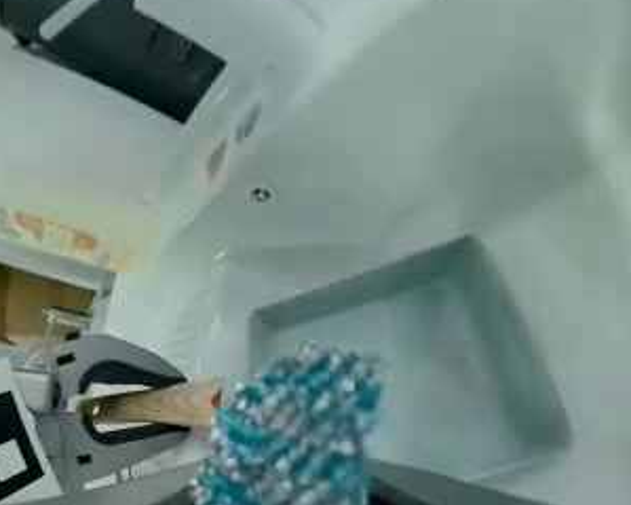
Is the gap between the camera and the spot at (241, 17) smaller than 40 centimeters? yes
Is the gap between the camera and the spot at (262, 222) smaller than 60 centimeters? yes
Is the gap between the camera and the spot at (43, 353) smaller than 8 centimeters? no
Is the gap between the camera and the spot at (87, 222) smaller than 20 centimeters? no
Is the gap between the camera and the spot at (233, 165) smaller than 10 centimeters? no
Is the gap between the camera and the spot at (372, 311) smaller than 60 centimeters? yes
